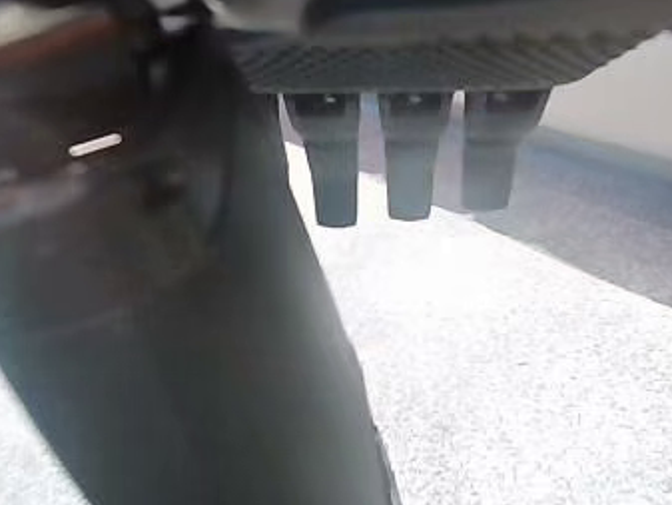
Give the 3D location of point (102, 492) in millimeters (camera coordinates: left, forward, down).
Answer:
(33, 86, 34)

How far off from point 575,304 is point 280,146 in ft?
1.938

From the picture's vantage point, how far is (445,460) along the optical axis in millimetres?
506

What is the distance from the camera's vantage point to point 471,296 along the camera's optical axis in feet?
2.148

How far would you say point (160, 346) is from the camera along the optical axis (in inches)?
3.04

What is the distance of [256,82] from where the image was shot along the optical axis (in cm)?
7.8

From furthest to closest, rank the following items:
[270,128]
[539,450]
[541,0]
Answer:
[539,450] > [270,128] > [541,0]

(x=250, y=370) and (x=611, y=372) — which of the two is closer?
(x=250, y=370)

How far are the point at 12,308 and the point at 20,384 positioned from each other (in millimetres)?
12

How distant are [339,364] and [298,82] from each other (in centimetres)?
4.4

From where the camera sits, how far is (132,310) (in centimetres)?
7.5

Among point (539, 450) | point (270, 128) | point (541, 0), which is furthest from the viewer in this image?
point (539, 450)

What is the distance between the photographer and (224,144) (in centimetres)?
7.3

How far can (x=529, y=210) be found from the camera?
750 millimetres

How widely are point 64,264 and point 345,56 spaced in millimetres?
40

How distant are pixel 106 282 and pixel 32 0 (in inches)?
1.21

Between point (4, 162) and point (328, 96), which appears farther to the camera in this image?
point (328, 96)

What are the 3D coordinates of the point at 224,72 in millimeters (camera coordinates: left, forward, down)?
(13, 71, -21)

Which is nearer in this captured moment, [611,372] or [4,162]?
[4,162]

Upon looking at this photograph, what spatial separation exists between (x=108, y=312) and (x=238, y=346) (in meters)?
0.017

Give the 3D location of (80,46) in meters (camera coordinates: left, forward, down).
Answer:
(0.026, 0.062, -0.021)

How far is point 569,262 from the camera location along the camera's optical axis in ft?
2.172

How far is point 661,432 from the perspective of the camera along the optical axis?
48.3 cm
